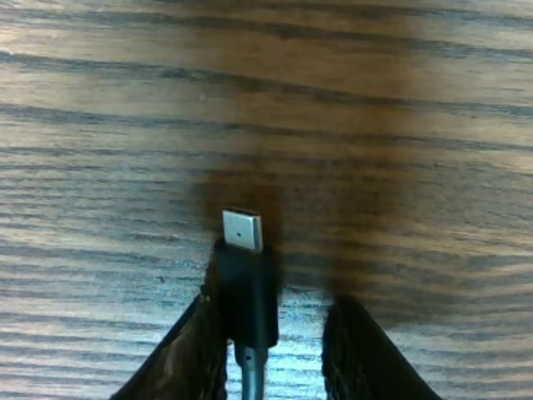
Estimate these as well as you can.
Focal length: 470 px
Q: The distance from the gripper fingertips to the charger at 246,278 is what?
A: about 1.4 cm
